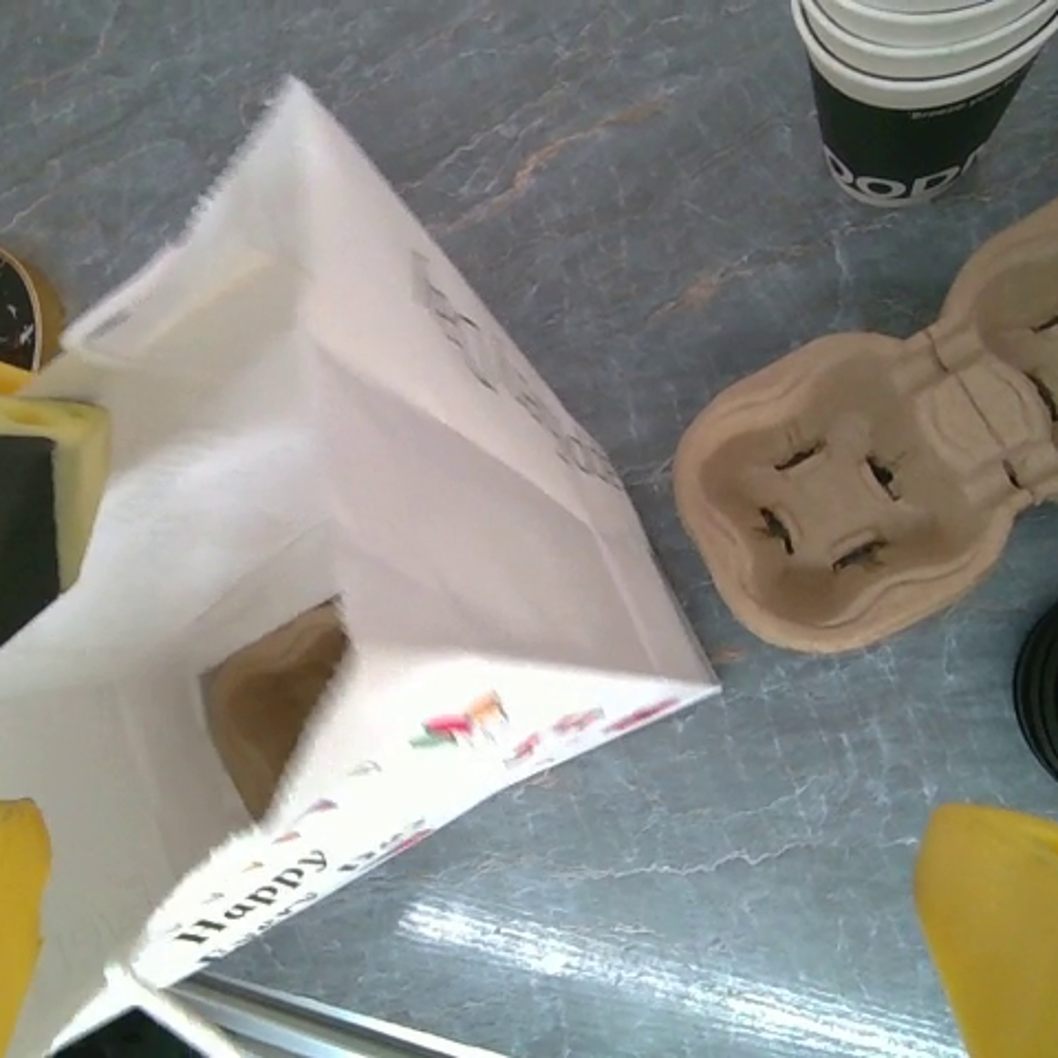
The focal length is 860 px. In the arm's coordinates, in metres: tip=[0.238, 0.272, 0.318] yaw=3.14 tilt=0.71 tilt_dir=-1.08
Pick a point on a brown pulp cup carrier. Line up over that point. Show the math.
Brown pulp cup carrier: at (937, 463)
Going straight down, the gripper lands at: (747, 705)
Error right in the picture: about 0.075 m
Error up in the picture: about 0.088 m
Picture right, in the arm's axes = (cos(yaw), sin(yaw)) = (cos(3.14), sin(3.14)) = (-1.000, 0.002)
Picture up, in the arm's axes = (-sin(yaw), cos(yaw)) = (-0.002, -1.000)
Move = error right * picture right + error up * picture up = 0.075 * (-1.000, 0.002) + 0.088 * (-0.002, -1.000) = (-0.075, -0.088) m
New position = tip + move = (0.238, 0.272) + (-0.075, -0.088) = (0.163, 0.184) m
Length of the move = sqrt((-0.075)^2 + (-0.088)^2) = 0.116 m
Lined up before the move (within 0.02 m)? 0.116 >= 0.02, so no
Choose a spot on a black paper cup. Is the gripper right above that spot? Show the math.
Black paper cup: at (926, 100)
Going straight down, the gripper lands at: (747, 705)
Error right in the picture: about 0.076 m
Error up in the picture: about 0.202 m
Picture right, in the arm's axes = (cos(yaw), sin(yaw)) = (cos(3.14), sin(3.14)) = (-1.000, 0.002)
Picture up, in the arm's axes = (-sin(yaw), cos(yaw)) = (-0.002, -1.000)
Move = error right * picture right + error up * picture up = 0.076 * (-1.000, 0.002) + 0.202 * (-0.002, -1.000) = (-0.076, -0.202) m
New position = tip + move = (0.238, 0.272) + (-0.076, -0.202) = (0.162, 0.070) m
Length of the move = sqrt((-0.076)^2 + (-0.202)^2) = 0.216 m
Lined up (within 0.02 m)? 0.216 >= 0.02, so no
